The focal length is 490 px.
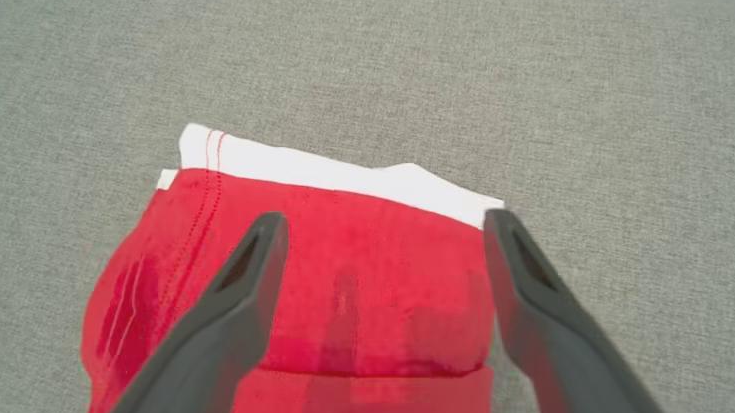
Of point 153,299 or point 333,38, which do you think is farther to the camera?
point 333,38

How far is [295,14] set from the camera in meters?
0.287

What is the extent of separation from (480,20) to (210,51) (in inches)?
6.15

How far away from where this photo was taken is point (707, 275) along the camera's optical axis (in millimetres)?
220

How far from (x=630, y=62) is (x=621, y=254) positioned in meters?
0.106

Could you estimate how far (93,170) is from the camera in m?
0.266

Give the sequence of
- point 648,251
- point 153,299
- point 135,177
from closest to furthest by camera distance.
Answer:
1. point 153,299
2. point 648,251
3. point 135,177

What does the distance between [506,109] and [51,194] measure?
248 mm

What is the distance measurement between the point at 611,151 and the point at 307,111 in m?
0.155

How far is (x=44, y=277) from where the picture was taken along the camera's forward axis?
0.833 ft

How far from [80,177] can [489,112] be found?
22.2cm

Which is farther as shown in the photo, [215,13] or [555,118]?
[215,13]

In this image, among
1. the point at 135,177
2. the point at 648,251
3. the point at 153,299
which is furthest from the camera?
the point at 135,177

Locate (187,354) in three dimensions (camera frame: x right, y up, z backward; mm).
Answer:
(-26, -22, -73)

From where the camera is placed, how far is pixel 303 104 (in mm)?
264

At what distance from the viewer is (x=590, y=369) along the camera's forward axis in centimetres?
7.0

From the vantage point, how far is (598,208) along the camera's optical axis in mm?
232

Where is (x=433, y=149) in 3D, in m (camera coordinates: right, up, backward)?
(0.033, 0.029, -0.247)

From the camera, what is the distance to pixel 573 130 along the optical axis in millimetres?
245

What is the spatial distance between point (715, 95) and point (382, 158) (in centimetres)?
17.3

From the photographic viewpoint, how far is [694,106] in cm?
24.5

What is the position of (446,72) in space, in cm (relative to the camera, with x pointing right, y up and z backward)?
(4.3, 7.2, -26.3)

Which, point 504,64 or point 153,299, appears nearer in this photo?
point 153,299
